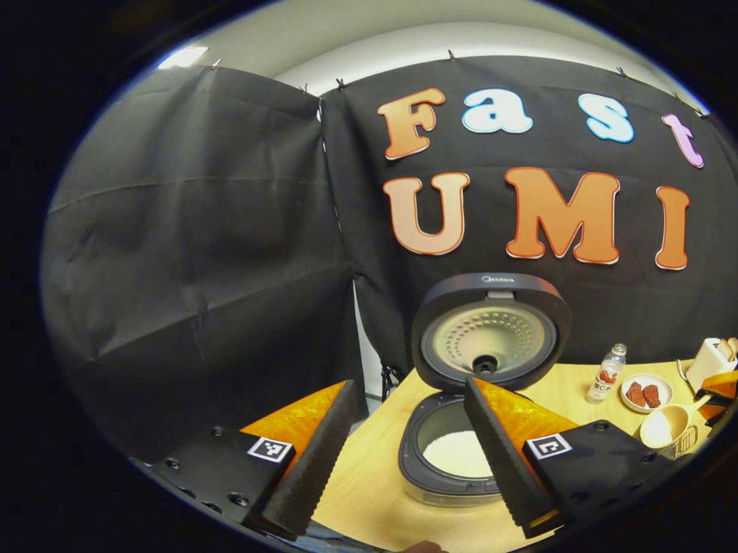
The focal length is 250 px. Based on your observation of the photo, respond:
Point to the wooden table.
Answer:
(373,491)

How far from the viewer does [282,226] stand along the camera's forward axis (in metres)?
0.832

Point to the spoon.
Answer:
[669,424]

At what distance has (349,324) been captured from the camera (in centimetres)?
117.2

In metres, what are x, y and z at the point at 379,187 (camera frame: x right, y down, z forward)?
(0.036, -0.437, 1.003)

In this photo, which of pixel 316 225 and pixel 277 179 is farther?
pixel 316 225

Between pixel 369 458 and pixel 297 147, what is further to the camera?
pixel 297 147

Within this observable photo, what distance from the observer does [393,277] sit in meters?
1.086

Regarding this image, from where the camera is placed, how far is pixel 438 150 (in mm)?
750

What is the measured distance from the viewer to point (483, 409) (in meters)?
0.096

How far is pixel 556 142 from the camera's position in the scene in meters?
0.475

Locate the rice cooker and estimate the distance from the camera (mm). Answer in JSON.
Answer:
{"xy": [516, 353], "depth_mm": 318}

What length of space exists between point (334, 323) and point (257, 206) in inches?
25.04

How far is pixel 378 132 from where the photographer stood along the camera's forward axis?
89.8cm

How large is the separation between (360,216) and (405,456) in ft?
3.346

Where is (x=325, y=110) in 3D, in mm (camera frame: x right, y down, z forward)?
(-273, -1008, 1022)

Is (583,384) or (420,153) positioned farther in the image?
(420,153)

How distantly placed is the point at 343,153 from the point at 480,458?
52.16 inches

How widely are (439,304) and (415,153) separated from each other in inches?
30.43

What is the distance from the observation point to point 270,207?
787 mm
